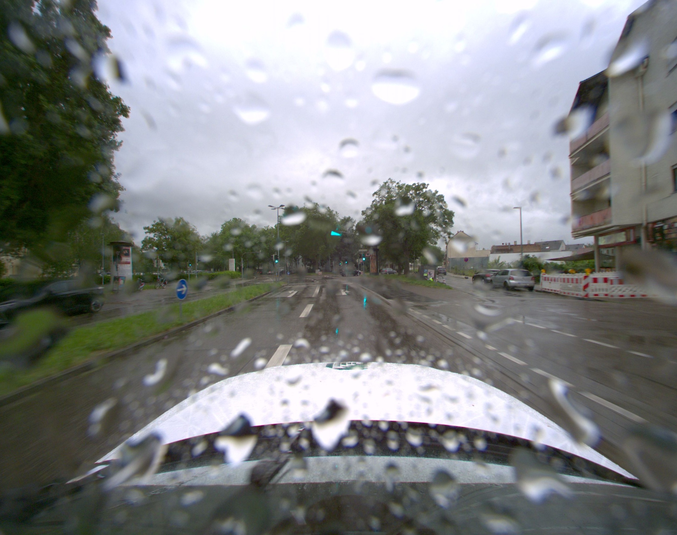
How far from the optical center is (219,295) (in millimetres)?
13246

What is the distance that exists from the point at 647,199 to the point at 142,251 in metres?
52.8

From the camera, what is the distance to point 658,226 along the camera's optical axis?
42.3ft

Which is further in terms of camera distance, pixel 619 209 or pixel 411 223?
pixel 411 223

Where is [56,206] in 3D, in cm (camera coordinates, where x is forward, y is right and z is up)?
(1404, -1590, 324)

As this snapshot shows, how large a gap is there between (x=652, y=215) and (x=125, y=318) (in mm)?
23708

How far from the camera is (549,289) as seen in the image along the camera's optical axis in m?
15.3

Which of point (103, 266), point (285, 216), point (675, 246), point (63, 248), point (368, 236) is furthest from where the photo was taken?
point (285, 216)

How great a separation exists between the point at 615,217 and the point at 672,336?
13466 mm

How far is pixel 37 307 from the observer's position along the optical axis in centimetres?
903

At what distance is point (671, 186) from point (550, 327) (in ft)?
43.9

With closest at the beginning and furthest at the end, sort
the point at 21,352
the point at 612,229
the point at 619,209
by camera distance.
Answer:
the point at 21,352 < the point at 619,209 < the point at 612,229

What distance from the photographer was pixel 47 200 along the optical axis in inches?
533

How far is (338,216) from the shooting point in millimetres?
74668

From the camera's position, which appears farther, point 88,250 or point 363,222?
point 88,250

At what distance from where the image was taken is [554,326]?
19.6ft

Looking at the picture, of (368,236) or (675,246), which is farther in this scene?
(368,236)

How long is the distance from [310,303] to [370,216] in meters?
17.0

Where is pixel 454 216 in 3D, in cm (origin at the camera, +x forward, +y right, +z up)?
(2548, 1118, 496)

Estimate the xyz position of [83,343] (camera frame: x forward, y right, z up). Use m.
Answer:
(4.94, -5.07, -1.48)

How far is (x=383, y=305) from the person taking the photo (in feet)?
33.8

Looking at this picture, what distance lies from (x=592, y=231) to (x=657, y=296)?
7053 mm

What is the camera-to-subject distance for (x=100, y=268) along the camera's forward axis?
126ft
